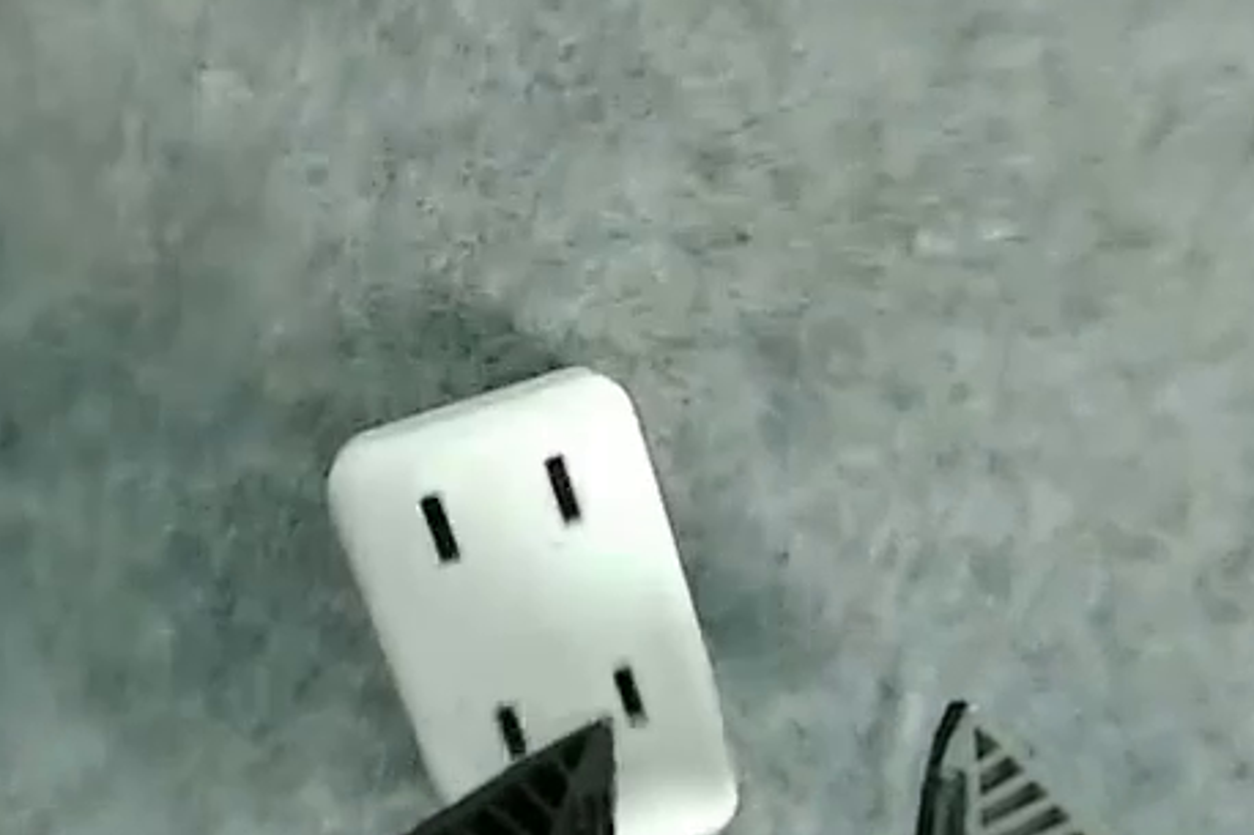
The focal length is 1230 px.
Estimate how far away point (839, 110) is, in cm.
13.9
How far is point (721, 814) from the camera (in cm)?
13.4
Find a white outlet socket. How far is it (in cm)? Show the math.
Location: (532, 600)
Opposite edges: (403, 701), (693, 610)
Span in pixels = √((693 - 403)² + (701 - 610)²) = 304 px
Physical span ≈ 3.1 cm
Distance from the camera = focal length · physical span / span in pixels = 1230 · 3.1 / 304 = 12.5 cm
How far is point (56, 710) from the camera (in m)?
0.13
